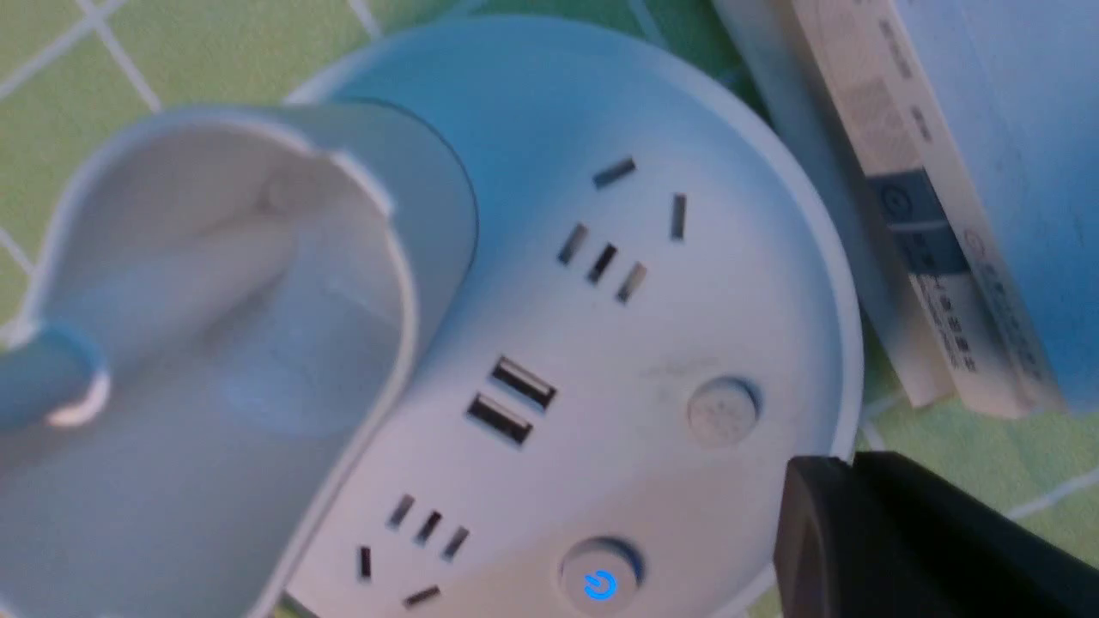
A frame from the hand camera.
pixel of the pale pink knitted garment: pale pink knitted garment not found
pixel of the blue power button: column 599, row 583
